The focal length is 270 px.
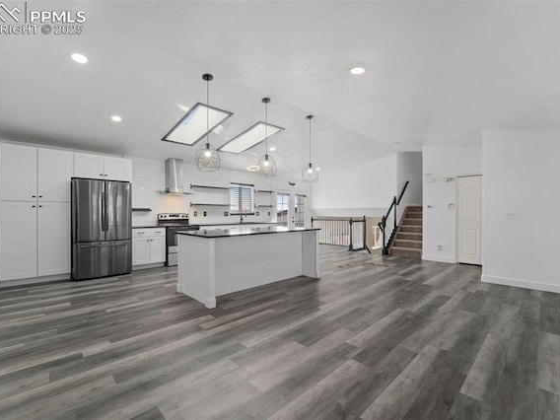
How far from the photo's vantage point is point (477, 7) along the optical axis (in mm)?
2101

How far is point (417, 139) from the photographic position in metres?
6.27

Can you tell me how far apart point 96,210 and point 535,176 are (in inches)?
301

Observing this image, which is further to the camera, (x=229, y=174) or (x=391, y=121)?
(x=229, y=174)

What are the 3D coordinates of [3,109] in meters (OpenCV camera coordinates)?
(-4.15, -1.50, 4.09)

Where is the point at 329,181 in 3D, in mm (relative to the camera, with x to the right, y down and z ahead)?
(1988, -1130, 11031)

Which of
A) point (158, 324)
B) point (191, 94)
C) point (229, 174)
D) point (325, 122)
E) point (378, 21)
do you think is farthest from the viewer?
point (229, 174)

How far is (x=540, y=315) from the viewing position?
3.38 metres

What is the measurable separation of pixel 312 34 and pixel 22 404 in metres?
3.62

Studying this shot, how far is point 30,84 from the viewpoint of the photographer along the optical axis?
364cm

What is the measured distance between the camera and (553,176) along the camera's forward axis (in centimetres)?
434

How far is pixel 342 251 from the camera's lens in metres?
8.34

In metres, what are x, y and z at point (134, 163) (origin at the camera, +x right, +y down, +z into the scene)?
(-3.42, -1.10, 6.44)

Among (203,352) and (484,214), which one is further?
(484,214)

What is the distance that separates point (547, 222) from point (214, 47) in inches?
217

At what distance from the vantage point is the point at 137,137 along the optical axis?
556 centimetres

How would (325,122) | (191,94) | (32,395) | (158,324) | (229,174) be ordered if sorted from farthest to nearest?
(229,174) → (325,122) → (191,94) → (158,324) → (32,395)

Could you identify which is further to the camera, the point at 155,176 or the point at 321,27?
the point at 155,176

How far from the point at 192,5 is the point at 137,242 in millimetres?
4841

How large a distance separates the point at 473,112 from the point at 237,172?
6.13 metres

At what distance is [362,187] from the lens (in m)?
10.0

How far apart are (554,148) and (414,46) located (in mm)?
3483

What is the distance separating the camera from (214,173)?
7958mm
